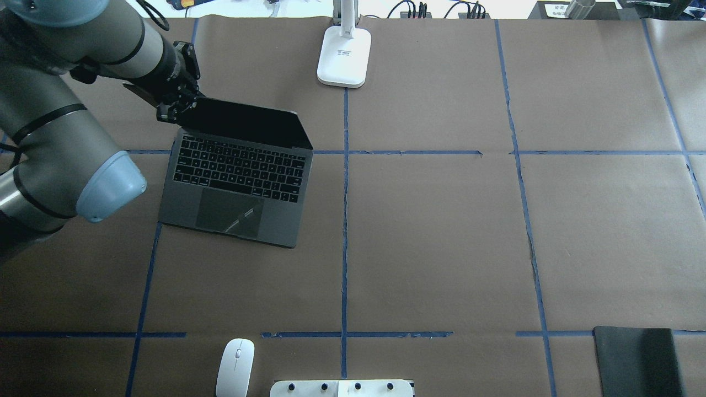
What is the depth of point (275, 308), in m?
0.77
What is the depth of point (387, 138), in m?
0.91
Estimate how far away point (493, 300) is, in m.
0.79
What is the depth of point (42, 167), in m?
0.38
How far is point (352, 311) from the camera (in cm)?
77.1
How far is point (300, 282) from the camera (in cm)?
79.3
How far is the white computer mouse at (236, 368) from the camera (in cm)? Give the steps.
Actual size ≈ 5.8 cm
Edges: (220, 365), (252, 370)
Size in the image = √((252 − 220)² + (370 − 365)²) = 32 px
Focal length ≈ 390 px
Depth = focal length × actual size ÷ size in the image = 390 × 5.8 ÷ 32 = 70.7 cm
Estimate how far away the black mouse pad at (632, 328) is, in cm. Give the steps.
Actual size ≈ 14.6 cm
Edges: (593, 327), (670, 328)
Size in the image = √((670 − 593)² + (328 − 327)²) = 77 px
Depth = focal length × actual size ÷ size in the image = 390 × 14.6 ÷ 77 = 73.9 cm
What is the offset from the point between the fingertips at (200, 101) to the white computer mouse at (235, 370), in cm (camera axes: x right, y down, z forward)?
4.8, 48.1, 4.2
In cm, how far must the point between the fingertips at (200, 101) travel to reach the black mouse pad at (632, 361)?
94.0
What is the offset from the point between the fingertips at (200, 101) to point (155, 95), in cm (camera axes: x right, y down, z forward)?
-0.8, 2.4, -13.3
